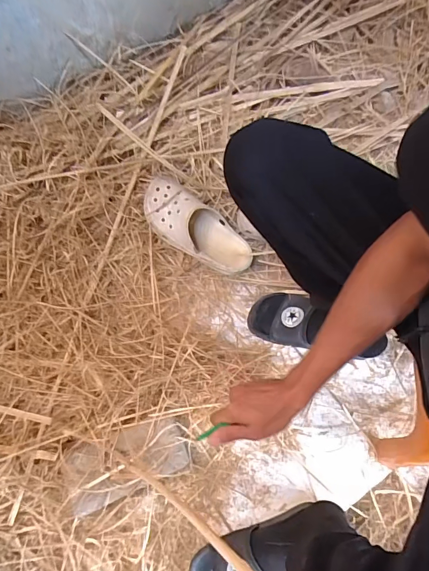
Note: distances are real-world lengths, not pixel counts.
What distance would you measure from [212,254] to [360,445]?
18.35 inches

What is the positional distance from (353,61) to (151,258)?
2.401 ft

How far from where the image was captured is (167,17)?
1052mm

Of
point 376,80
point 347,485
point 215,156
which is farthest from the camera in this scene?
point 376,80

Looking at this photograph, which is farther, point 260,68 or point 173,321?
point 260,68

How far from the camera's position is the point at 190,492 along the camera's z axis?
68.8 cm

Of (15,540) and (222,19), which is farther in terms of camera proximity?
(222,19)

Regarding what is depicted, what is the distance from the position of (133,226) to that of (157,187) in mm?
98

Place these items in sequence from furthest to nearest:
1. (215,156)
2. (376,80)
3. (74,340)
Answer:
(376,80)
(215,156)
(74,340)

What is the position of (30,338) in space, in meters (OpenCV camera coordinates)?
(-0.375, 0.110, 0.790)

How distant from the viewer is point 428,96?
92.2cm

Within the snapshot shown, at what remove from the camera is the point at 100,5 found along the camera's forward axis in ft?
2.892

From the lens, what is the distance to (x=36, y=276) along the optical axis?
0.801 m

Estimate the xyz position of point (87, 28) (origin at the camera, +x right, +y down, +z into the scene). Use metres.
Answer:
(-0.287, -0.582, 0.904)

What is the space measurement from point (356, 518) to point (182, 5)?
1.235m

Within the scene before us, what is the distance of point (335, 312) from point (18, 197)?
0.710 m

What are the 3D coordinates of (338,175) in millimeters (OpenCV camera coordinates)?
(143, -126, 437)

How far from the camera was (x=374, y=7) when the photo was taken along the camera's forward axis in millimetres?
1020

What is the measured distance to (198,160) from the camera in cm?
85.1

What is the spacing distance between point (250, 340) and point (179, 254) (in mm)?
237

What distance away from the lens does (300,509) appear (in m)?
0.665

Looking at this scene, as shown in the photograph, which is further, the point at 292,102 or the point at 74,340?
the point at 292,102

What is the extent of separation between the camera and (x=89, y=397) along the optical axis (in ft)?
2.348
